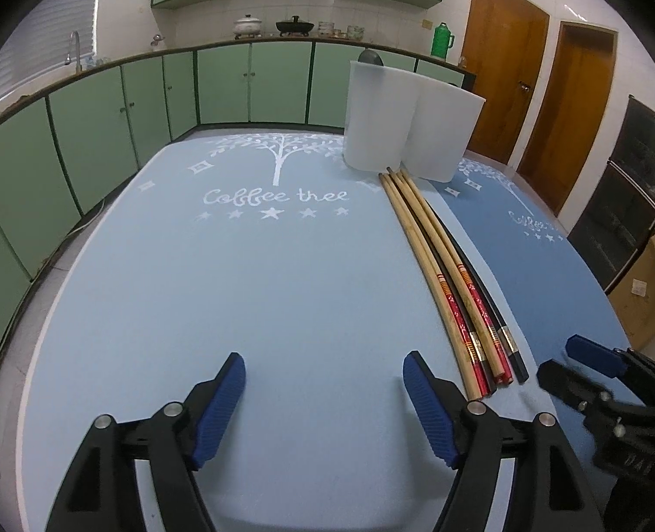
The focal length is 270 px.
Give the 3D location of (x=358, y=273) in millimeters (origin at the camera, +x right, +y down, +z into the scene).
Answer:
(20, 5, 173)

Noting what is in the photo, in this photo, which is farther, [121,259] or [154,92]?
[154,92]

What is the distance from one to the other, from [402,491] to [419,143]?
0.31 m

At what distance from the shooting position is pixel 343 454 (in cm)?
9.6

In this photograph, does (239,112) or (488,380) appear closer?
(488,380)

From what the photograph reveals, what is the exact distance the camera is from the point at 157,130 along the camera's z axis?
1325 mm

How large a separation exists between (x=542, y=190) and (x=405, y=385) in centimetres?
285.5

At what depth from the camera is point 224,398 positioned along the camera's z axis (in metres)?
0.09

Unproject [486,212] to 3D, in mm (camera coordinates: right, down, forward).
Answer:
(182, -64, 263)

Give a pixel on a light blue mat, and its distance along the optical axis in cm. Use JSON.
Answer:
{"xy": [237, 293], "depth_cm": 15.1}

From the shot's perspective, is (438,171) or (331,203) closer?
(331,203)

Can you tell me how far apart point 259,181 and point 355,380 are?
7.90 inches

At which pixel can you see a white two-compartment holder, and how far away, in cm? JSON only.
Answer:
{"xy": [406, 120], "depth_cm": 24.1}

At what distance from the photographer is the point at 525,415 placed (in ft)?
0.35

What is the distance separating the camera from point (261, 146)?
308mm

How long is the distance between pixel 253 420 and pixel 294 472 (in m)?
0.03

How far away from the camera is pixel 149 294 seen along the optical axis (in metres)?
0.14

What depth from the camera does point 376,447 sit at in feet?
0.32

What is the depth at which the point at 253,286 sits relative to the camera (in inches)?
6.15
